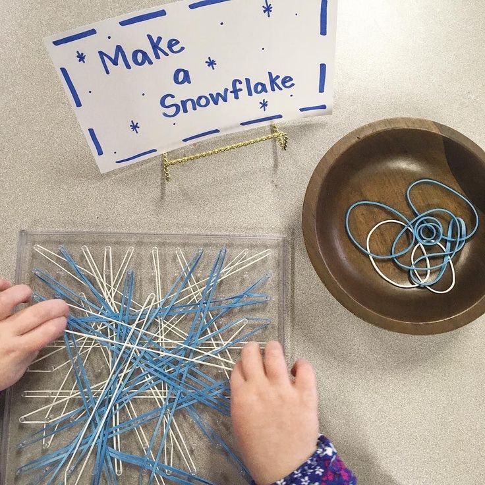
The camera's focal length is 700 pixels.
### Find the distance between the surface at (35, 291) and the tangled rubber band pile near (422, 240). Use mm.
314 mm or so.

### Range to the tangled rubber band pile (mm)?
564 mm, roughly.

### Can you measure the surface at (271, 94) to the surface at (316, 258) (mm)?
roughly 128 mm

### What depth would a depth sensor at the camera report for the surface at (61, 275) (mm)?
About 568 mm.

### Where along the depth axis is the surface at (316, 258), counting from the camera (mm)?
Around 522 mm.

